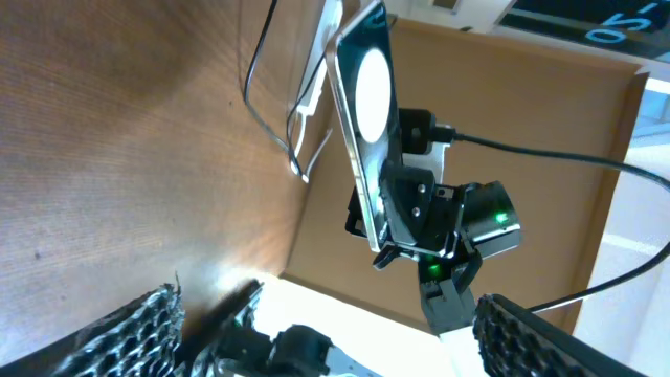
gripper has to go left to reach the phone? nope
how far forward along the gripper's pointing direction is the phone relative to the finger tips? approx. 12.6 cm
